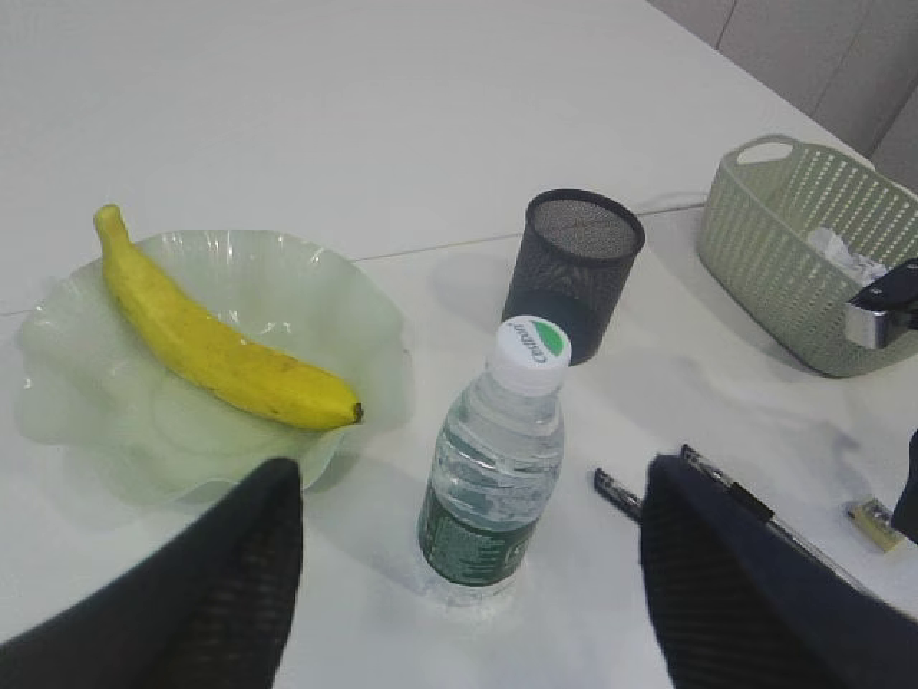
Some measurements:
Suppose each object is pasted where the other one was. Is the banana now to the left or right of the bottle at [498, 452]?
Right.

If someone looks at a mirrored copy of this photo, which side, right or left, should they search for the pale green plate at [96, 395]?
Right.

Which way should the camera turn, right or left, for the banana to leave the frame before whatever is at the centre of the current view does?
Right.

